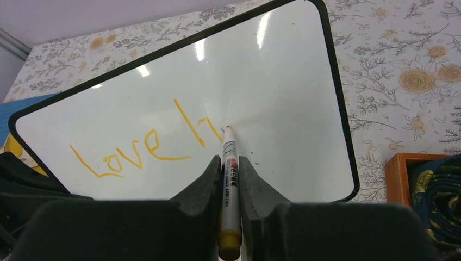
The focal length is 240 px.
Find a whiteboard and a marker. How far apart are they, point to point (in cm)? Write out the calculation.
Whiteboard: pixel (122, 135), depth ≈ 22.1 cm
Marker: pixel (229, 235), depth ≈ 8.2 cm
Difference across the image ≈ 10.8 cm
Depth difference = 22.1 − 8.2 = 13.9 cm
Straight-line distance = √(difference across the image² + depth difference²) = √(10.8² + 13.9²) = 17.6 cm
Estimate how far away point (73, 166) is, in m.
0.24
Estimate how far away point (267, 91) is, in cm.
19.8
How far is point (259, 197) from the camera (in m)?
0.08
